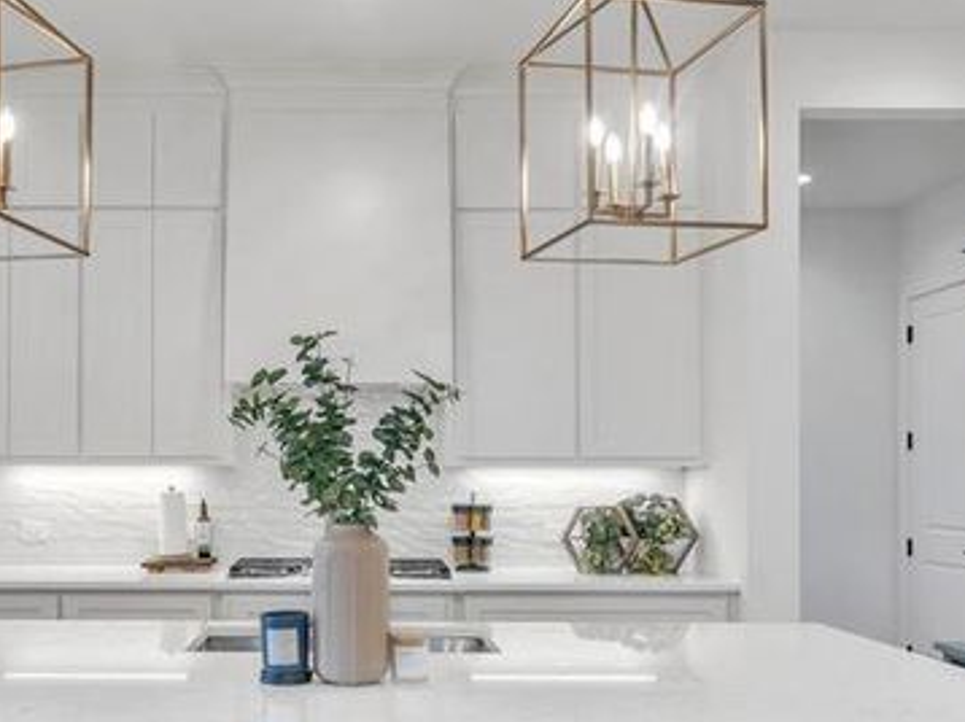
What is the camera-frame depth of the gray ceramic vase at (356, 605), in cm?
224.4
